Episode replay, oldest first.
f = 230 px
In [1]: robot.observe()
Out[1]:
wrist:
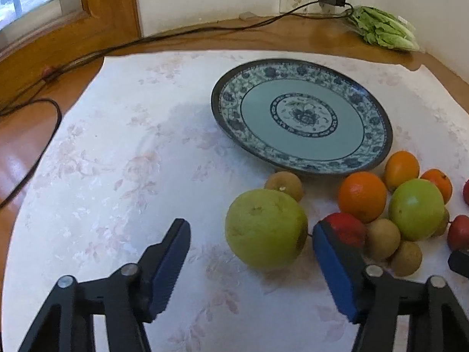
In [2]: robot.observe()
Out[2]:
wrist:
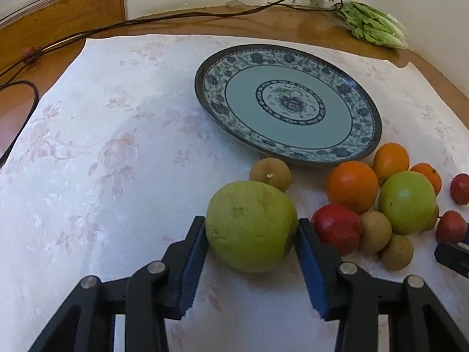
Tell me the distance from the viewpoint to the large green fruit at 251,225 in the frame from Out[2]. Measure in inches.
3.7 in.
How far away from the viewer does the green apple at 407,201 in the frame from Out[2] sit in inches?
4.7 in.
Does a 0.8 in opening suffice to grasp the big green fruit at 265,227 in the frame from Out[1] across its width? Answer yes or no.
No.
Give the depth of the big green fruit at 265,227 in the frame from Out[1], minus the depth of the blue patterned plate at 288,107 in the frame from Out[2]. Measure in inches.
-4.1 in.
